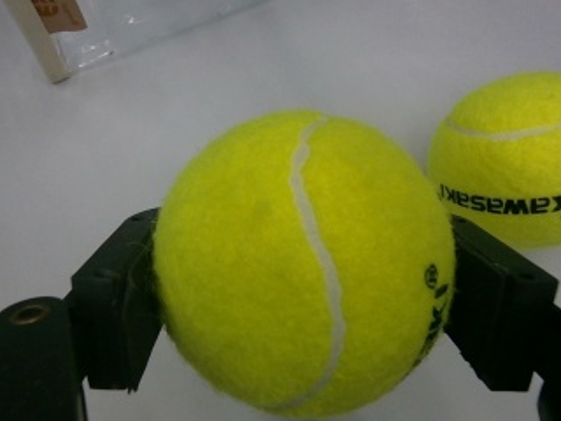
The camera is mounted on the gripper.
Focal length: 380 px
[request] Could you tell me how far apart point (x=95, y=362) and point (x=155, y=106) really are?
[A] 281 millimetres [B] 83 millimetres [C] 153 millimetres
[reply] [C] 153 millimetres
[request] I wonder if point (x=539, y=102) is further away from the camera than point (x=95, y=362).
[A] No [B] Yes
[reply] [B] Yes
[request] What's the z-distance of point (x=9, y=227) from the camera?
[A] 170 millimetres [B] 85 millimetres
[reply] [A] 170 millimetres
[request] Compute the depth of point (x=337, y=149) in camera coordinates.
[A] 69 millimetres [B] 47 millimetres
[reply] [A] 69 millimetres
